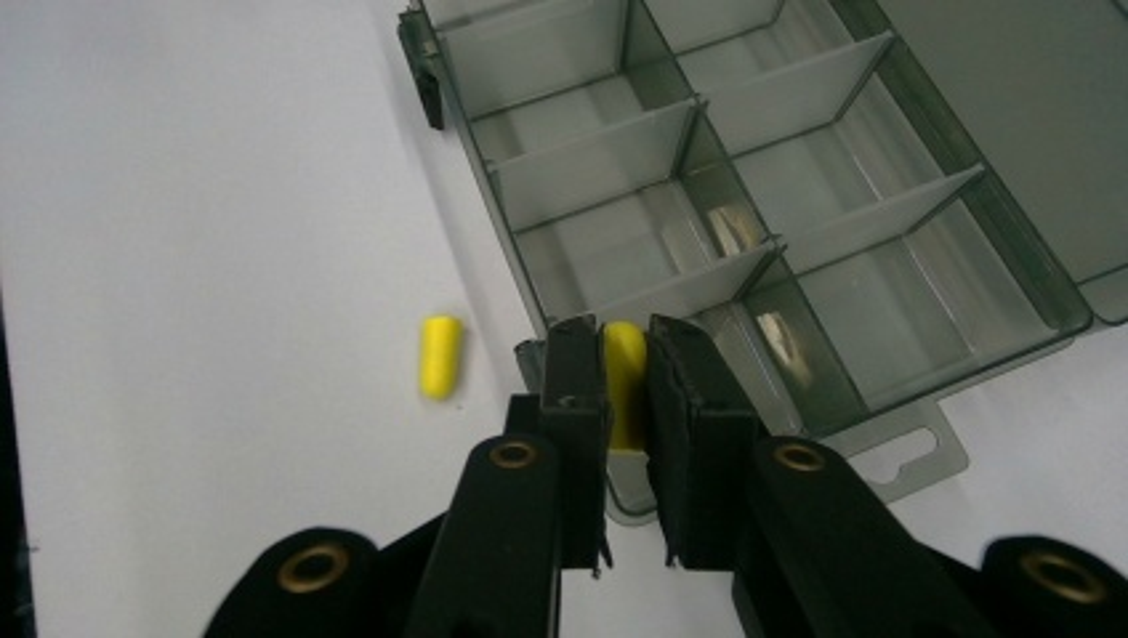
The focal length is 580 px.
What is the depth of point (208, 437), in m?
0.179
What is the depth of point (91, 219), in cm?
20.2
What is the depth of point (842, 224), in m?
0.154
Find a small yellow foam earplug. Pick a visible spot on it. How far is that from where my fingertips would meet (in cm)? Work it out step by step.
Where the fingertips would meet: pixel (608, 352), depth ~ 11.2 cm
Small yellow foam earplug: pixel (440, 341), depth ~ 17.5 cm
Forward = object depth - fingertip depth = 17.5 - 11.2 = 6.3 cm
Right of the fingertips ~ -4.6 cm
Down from the fingertips ~ 0.0 cm
Total distance = sqrt(forward**2 + right**2 + down**2) = sqrt(6.3**2 + (-4.6)**2 + 0.0**2) = 7.8 cm
